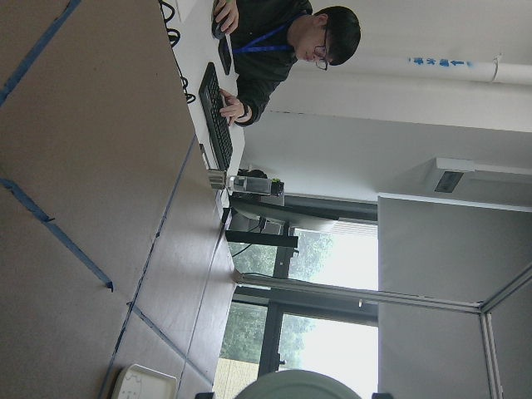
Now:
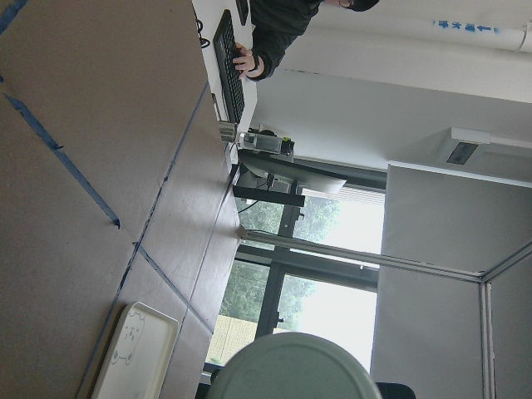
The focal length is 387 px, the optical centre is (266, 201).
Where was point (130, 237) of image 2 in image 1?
[124, 298]
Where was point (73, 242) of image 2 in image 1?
[66, 311]
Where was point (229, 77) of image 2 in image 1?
[215, 125]
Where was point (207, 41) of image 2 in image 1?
[193, 96]
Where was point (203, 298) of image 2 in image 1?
[201, 350]
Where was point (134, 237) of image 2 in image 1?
[128, 297]
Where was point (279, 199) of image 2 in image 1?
[272, 241]
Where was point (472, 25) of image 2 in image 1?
[446, 60]
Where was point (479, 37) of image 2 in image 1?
[454, 71]
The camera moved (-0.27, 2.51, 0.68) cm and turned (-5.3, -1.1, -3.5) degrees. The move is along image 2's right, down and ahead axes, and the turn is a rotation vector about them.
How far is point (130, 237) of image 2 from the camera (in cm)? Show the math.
Same point in image 1: (124, 298)
Lens distortion: small
Corrected for the turn = (124, 298) rotated by (5.3, 1.1, 3.5) degrees = (130, 252)
Parallax in y = 252 - 237 = 15 px
Pixels from centre = 252 - 201 = 51 px
Depth = (focal length · move down - pixels from centre · move ahead) / parallax = (387 · 2.51 - 51 · 0.68) / 15 = (971.37 - 34.68) / 15 = 936.69 / 15 = 62.4 cm
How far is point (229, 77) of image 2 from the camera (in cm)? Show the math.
Same point in image 1: (215, 125)
Lens distortion: small
Corrected for the turn = (215, 125) rotated by (5.3, 1.1, 3.5) degrees = (227, 84)
Parallax in y = 84 - 77 = 7 px, too small to triangulate
Estimated depth ≈ 129.0 cm
